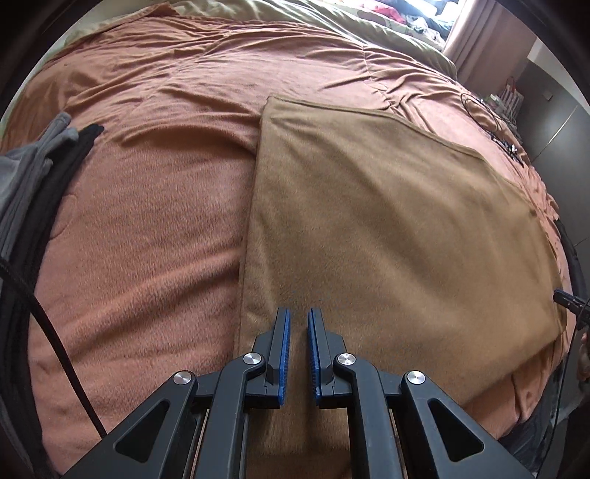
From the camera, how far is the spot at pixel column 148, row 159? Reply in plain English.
The depth of the spot at pixel column 148, row 159 is 16.5 cm.
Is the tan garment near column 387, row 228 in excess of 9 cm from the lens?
Yes.
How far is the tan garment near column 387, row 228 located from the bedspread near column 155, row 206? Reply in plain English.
From the tan garment near column 387, row 228 to the bedspread near column 155, row 206 it is 17.7 cm.
